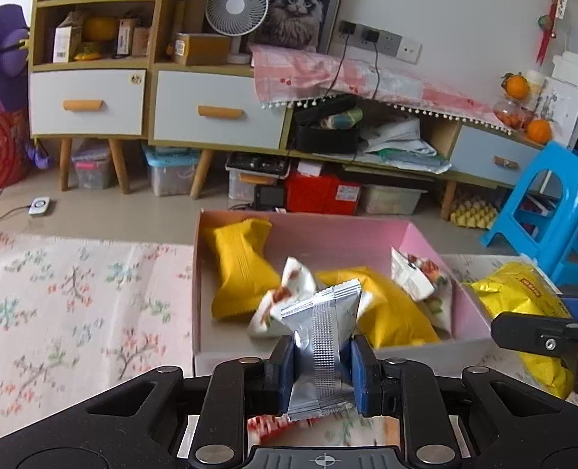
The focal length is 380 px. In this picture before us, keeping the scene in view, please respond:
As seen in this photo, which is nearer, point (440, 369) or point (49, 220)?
point (440, 369)

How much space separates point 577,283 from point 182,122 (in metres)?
1.299

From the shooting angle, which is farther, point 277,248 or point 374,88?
point 374,88

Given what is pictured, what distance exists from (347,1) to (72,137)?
963mm

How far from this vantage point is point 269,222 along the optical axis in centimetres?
40.5

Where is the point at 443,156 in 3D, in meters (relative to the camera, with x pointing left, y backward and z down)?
(-0.502, -1.145, -0.261)

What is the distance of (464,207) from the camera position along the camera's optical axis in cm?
135.5

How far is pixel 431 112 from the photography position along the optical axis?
1038 millimetres

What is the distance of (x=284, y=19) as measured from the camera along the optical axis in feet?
3.533

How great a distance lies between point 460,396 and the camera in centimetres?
8.3

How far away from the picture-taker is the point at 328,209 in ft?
3.885

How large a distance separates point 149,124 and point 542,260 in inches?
47.19

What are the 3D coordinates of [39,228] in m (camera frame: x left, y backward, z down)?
(0.697, -0.881, -0.025)

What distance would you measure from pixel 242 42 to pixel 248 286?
100.1cm

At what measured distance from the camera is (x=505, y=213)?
1.143 metres

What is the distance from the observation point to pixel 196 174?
1111 mm

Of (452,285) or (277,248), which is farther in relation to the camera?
(277,248)

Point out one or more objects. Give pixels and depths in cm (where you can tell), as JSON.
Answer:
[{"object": "yellow packet", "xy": [518, 293]}, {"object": "silver snack packet", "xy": [322, 349], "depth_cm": 12.6}, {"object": "blue stool", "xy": [573, 207], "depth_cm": 85.3}, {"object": "pink box", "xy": [340, 236], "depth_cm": 43.2}, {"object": "floral tablecloth", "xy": [48, 303], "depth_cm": 29.6}]
